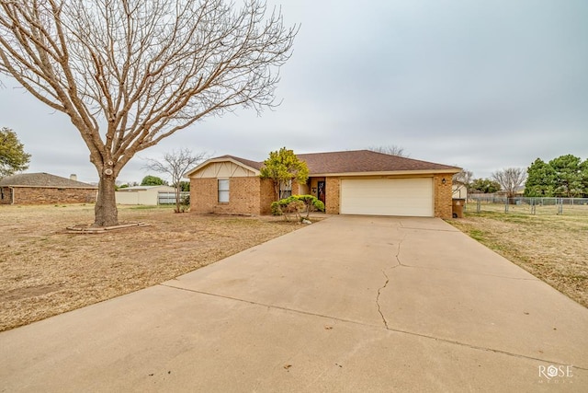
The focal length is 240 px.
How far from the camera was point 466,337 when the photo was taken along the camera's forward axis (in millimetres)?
2248

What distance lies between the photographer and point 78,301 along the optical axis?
302 cm

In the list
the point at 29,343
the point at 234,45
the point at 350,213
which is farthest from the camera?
the point at 350,213

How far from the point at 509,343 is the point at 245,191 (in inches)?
515

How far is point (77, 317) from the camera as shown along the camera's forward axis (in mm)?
2625

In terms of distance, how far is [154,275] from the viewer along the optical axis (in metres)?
4.00

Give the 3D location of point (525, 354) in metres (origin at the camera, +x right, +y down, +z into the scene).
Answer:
(1.94, 1.32, 1.99)

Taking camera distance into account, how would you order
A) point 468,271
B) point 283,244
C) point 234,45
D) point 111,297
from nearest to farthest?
point 111,297
point 468,271
point 283,244
point 234,45

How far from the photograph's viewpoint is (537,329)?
239cm

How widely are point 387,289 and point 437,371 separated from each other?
164 cm

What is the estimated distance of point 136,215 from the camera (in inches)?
554

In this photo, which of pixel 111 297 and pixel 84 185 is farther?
pixel 84 185

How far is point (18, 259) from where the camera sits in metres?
4.93

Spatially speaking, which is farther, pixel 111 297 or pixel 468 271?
pixel 468 271

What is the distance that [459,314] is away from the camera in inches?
106

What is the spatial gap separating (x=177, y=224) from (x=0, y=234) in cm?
521

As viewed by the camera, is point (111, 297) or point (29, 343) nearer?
point (29, 343)

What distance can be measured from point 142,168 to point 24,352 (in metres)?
20.6

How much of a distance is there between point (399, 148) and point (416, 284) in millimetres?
36687

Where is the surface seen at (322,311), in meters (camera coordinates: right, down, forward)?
(0.33, 1.34, 2.77)

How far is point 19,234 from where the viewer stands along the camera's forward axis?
7816mm

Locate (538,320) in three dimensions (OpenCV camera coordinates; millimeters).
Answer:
(2615, 1325, 2543)

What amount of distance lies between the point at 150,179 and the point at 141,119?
3882cm
